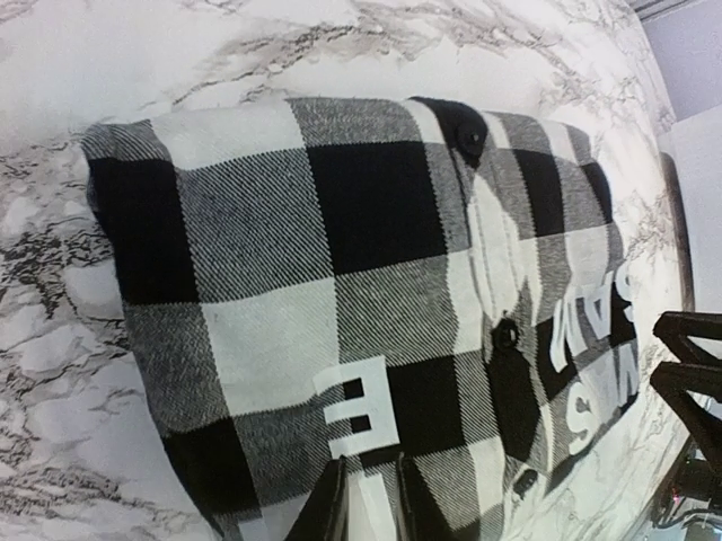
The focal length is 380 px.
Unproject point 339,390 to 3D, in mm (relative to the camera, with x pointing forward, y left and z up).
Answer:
(109, 9, -33)

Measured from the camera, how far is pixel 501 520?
0.13 m

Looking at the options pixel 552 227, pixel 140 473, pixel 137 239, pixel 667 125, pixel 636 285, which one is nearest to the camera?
pixel 137 239

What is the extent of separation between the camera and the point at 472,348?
0.12 meters

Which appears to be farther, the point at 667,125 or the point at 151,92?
the point at 667,125

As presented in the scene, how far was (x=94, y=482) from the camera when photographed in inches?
3.99

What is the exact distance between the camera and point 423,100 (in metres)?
0.13

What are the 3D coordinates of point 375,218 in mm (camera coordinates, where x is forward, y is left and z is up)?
(108, -2, 17)

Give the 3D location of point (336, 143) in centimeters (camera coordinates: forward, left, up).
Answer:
(10.4, 0.9, 3.8)

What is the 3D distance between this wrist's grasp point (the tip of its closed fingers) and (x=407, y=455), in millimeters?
28

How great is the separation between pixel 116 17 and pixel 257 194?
11.8 centimetres

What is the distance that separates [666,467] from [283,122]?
0.58 meters

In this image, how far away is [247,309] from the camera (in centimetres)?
9.4

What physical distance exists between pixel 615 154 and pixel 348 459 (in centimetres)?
33.9

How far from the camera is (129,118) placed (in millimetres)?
115

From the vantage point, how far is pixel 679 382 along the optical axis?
0.13 metres

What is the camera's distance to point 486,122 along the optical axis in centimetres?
13.6

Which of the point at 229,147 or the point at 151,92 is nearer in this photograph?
the point at 229,147

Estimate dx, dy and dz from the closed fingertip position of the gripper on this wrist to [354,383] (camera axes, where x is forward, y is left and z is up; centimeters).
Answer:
(1.8, 0.5, 2.2)

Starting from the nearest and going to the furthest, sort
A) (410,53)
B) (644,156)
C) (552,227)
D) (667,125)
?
(552,227), (410,53), (644,156), (667,125)

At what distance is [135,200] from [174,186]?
0.01 meters

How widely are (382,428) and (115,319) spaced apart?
0.10m

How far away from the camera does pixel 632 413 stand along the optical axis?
0.29m

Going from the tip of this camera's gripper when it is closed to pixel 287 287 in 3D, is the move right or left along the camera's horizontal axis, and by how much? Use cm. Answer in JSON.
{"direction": "left", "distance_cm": 2.2}

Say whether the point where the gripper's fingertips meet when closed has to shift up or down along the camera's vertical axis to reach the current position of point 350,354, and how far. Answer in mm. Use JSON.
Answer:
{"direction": "up", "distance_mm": 31}

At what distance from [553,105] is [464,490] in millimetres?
259

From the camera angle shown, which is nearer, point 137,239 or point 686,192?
point 137,239
